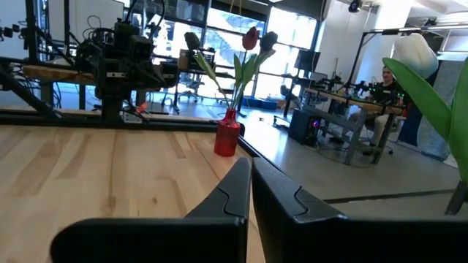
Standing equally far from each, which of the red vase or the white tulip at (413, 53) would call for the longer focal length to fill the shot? the white tulip
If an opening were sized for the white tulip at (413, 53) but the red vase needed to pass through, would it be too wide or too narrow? too narrow
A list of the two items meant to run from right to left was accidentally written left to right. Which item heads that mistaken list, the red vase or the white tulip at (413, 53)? the red vase
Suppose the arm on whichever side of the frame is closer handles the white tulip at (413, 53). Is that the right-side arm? yes
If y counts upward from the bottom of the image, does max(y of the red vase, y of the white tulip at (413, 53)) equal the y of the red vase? no
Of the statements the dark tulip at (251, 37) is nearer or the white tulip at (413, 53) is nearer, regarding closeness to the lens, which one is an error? the dark tulip is nearer
